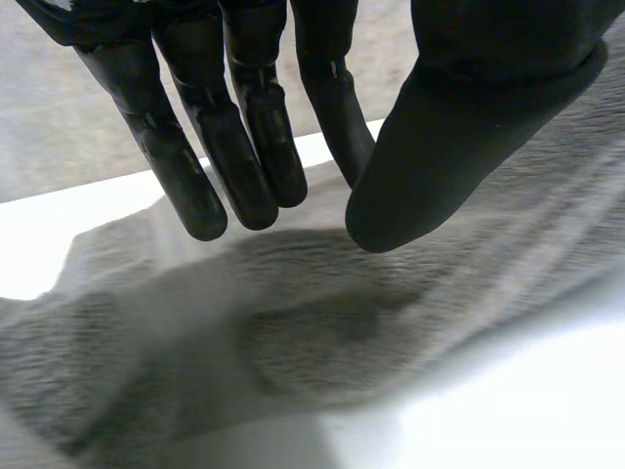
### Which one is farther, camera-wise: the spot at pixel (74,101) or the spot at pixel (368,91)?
The spot at pixel (368,91)

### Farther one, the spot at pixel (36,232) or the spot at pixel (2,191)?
The spot at pixel (2,191)

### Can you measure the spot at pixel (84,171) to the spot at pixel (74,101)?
10.4 centimeters

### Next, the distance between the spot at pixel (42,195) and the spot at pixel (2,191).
5.5 centimeters

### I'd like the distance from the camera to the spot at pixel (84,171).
59.3 centimeters

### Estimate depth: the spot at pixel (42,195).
57.5 centimeters

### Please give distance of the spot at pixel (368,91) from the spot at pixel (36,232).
55.5 centimeters

